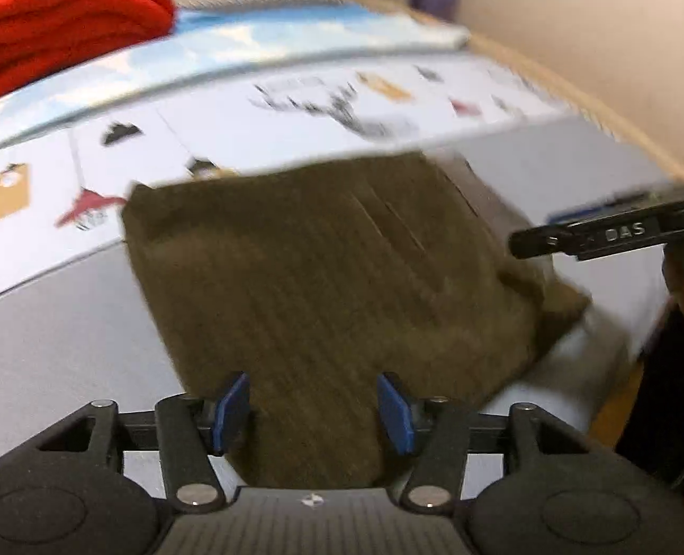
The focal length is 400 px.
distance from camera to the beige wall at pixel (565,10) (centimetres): 105.0
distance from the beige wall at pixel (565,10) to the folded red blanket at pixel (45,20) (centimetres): 160.8
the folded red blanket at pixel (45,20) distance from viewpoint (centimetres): 52.0
